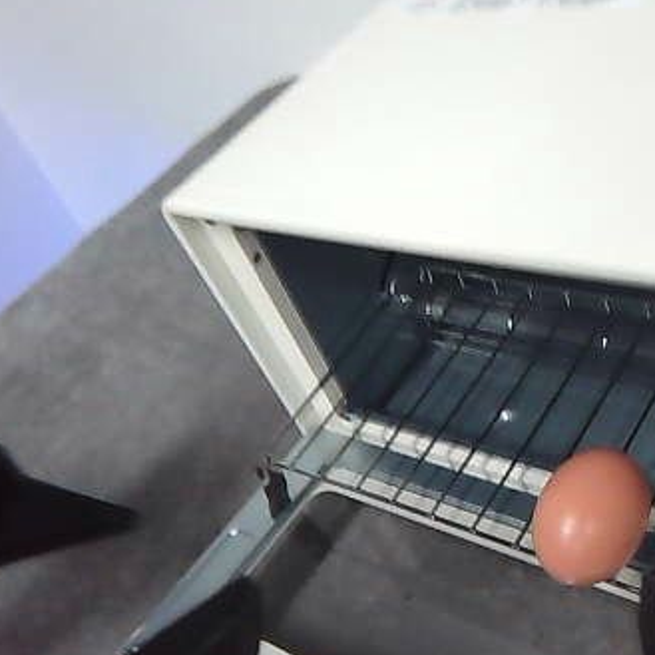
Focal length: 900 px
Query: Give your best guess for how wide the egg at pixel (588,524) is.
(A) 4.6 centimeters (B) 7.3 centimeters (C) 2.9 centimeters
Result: A
